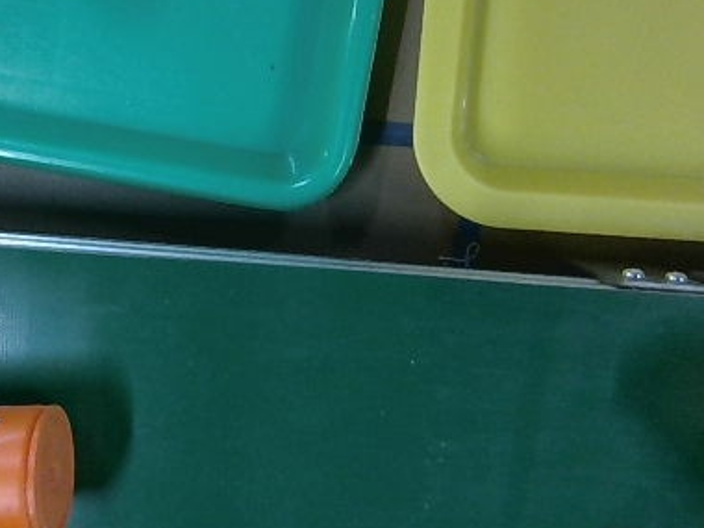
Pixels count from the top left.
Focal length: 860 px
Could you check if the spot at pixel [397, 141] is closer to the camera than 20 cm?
no
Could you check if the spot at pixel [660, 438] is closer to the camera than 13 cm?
no
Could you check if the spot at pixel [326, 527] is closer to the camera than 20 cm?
no
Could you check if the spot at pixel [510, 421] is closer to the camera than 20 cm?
no
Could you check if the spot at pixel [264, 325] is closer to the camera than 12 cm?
no
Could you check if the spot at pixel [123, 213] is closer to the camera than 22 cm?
no
